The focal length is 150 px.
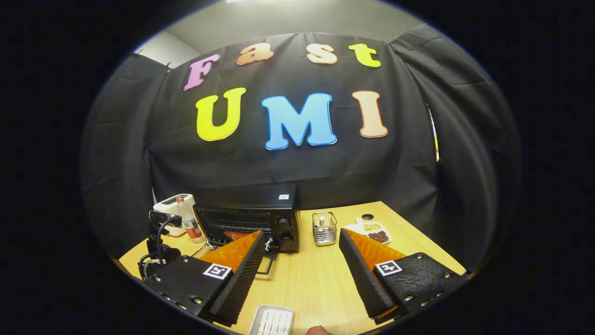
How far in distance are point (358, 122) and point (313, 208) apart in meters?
0.55

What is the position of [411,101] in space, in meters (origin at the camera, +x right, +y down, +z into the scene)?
(0.652, -0.454, 0.593)

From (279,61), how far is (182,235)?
1122 millimetres

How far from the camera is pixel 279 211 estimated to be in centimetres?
36.8

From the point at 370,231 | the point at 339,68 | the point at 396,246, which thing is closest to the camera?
the point at 396,246

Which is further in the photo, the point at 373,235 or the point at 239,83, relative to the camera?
the point at 239,83

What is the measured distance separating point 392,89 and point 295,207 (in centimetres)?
88.4

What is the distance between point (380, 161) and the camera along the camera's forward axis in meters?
0.69

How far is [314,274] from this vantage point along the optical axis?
11.73 inches

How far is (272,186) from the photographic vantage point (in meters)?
0.57

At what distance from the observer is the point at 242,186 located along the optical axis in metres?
0.73

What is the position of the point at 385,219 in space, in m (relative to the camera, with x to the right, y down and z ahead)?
(0.358, 0.228, 0.516)

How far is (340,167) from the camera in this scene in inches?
27.65

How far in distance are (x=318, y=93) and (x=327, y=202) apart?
63.1 centimetres

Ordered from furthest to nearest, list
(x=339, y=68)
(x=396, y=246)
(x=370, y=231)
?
(x=339, y=68), (x=370, y=231), (x=396, y=246)

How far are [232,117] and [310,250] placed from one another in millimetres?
751

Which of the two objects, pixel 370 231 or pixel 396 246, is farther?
pixel 370 231

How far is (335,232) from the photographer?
16.86 inches

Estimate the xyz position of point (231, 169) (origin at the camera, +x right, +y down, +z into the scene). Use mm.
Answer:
(-353, -7, 719)

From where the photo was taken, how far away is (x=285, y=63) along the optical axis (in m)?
0.64

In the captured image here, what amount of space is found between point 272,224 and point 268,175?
0.38 metres

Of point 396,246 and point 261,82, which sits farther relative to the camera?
point 261,82

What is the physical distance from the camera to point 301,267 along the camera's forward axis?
32.9 centimetres
